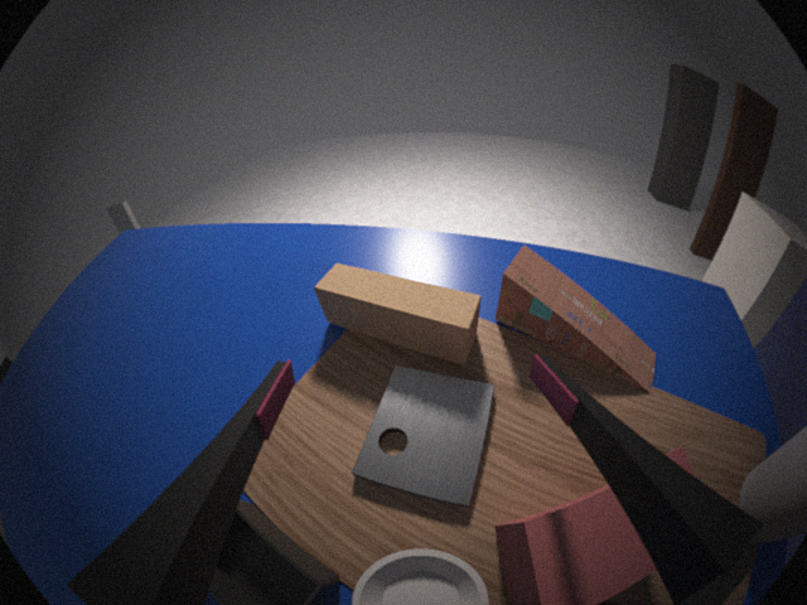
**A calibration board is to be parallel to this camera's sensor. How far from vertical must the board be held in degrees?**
45

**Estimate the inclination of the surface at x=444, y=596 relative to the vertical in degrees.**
90

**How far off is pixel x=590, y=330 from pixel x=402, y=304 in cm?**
16

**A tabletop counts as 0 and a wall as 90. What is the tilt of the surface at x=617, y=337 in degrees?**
18

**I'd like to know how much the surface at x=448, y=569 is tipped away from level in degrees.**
43

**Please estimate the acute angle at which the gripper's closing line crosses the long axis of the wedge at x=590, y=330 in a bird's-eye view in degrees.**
41

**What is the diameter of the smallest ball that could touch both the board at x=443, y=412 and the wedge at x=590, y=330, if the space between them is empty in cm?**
7

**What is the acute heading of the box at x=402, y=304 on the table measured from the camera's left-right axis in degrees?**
25

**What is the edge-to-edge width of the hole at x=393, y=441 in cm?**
2

